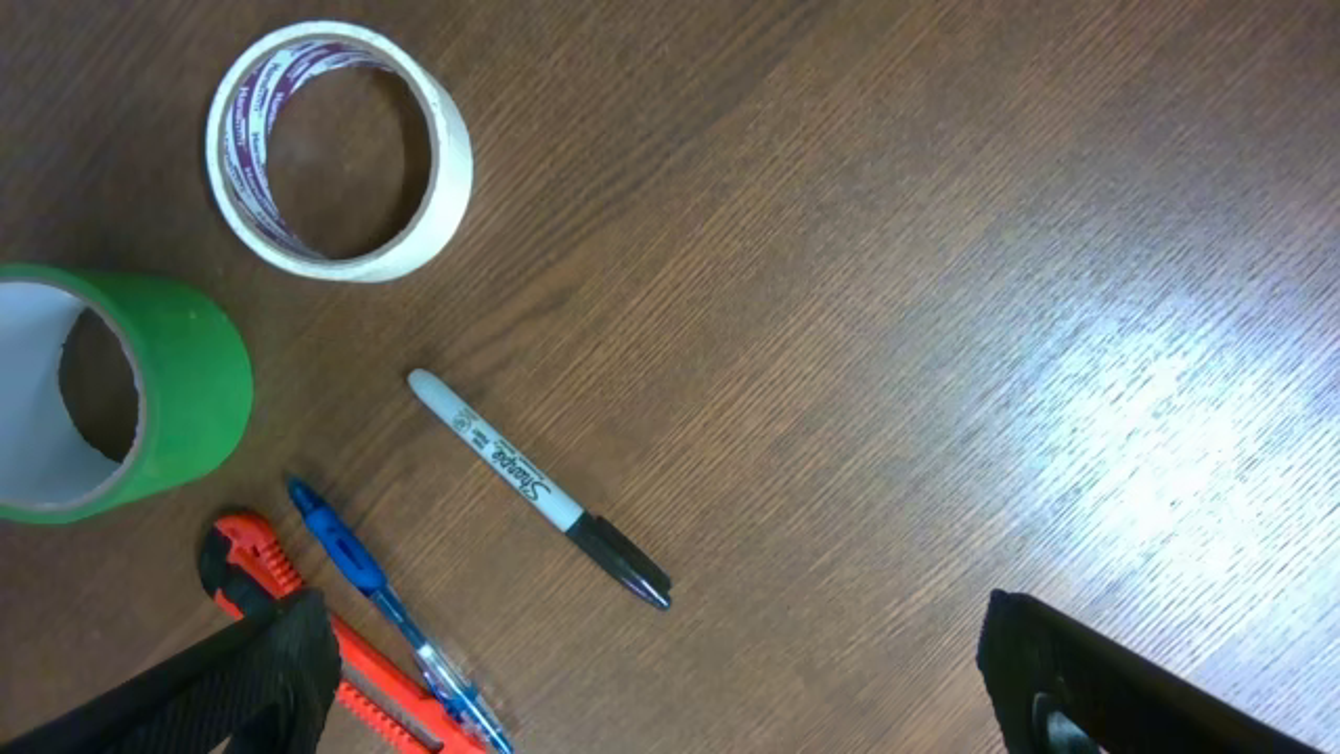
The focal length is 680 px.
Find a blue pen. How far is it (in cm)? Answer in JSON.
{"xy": [457, 694], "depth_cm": 27.9}
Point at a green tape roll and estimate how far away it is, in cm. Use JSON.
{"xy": [63, 482], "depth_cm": 25.3}
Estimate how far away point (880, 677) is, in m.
0.28
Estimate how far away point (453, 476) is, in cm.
27.6
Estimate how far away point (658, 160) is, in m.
0.26
